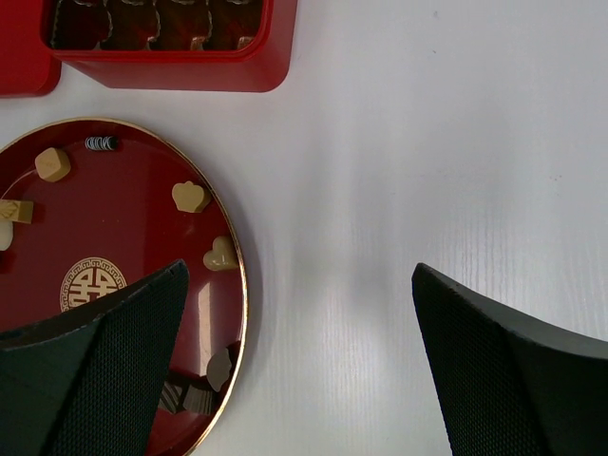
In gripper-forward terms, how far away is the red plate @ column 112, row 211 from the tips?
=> 13.4 centimeters.
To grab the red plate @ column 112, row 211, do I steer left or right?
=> Left.
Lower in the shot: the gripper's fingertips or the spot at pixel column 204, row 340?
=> The spot at pixel column 204, row 340.
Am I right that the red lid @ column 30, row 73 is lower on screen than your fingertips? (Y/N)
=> N.
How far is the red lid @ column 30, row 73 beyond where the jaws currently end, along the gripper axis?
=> 25.1 centimeters.
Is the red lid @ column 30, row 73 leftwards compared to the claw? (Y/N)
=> Y.
